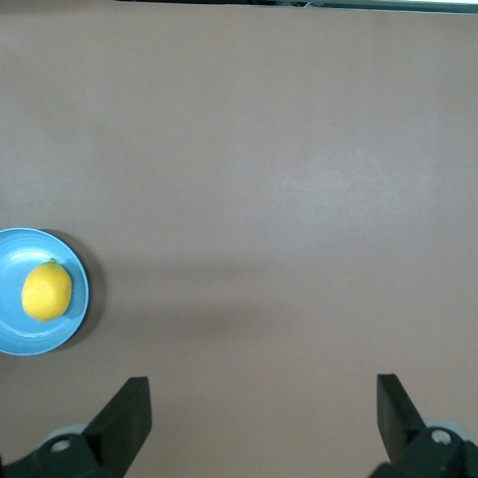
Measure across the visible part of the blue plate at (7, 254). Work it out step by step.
True size: about 19.6 cm
Edge pixels: (28, 229), (28, 355)
Size in pixels = 355 - 229 = 126 px
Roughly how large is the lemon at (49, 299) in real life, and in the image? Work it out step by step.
True size: about 7.5 cm
Edge pixels: (35, 269), (58, 316)
Size in pixels = sqrt((58 - 35)^2 + (316 - 269)^2) = 52 px
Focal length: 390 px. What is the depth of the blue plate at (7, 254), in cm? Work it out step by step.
Depth = focal length * true size / size in pixels = 390 * 19.6 / 126 = 60.7 cm
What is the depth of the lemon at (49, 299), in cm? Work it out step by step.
Depth = focal length * true size / size in pixels = 390 * 7.5 / 52 = 56.2 cm
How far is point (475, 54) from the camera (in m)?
0.611
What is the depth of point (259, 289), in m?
0.622
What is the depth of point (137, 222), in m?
0.612
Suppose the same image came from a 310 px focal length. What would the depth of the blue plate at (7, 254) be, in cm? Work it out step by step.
Depth = focal length * true size / size in pixels = 310 * 19.6 / 126 = 48.2 cm
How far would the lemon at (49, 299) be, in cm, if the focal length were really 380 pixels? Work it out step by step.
Depth = focal length * true size / size in pixels = 380 * 7.5 / 52 = 54.8 cm
